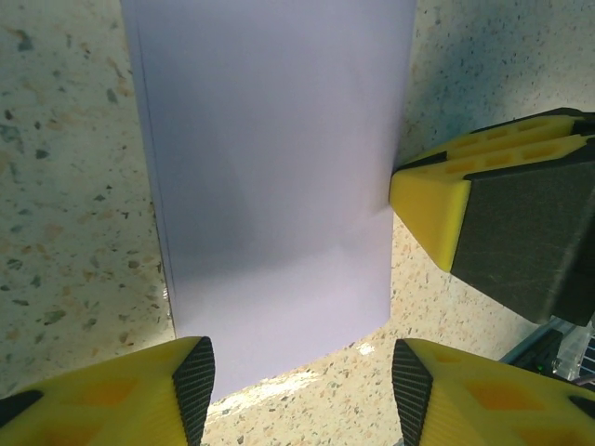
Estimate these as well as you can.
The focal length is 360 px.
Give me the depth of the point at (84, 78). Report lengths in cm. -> 7.6 cm
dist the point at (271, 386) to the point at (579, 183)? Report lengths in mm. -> 119 mm
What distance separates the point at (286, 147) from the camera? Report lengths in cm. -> 11.4 cm
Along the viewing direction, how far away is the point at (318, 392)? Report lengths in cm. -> 15.6 cm
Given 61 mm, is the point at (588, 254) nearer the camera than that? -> no
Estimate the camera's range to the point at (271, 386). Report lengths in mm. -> 137 mm
